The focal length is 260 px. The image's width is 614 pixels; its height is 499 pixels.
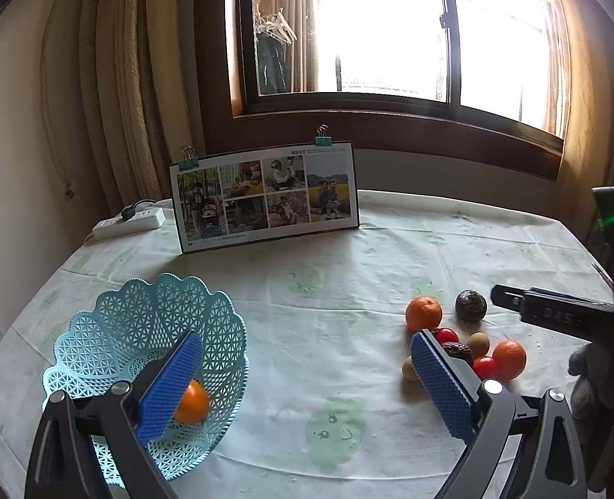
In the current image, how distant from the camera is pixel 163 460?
12.4 centimetres

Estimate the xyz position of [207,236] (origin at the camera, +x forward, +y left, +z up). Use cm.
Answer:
(38.6, 15.4, 2.1)

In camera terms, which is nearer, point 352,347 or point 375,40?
point 352,347

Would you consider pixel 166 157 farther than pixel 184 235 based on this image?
Yes

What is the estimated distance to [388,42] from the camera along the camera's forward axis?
66.9cm

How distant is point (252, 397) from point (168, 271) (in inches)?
9.47

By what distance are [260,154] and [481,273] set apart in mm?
369

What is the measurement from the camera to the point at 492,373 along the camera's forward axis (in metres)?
0.173

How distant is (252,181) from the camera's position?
0.379 meters

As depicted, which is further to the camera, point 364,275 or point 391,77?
point 391,77

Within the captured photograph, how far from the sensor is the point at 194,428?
15.7cm

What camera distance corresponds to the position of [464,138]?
64.0 centimetres

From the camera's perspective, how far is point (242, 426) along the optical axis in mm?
170

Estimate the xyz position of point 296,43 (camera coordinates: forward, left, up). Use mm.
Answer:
(723, 37, 746)

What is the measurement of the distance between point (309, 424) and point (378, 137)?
0.735m

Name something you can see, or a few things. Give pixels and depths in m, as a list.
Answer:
- blue basket [108,347]: 0.206 m
- photo board [265,193]: 0.387 m

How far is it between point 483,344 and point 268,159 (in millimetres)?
367

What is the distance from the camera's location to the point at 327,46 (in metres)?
0.725
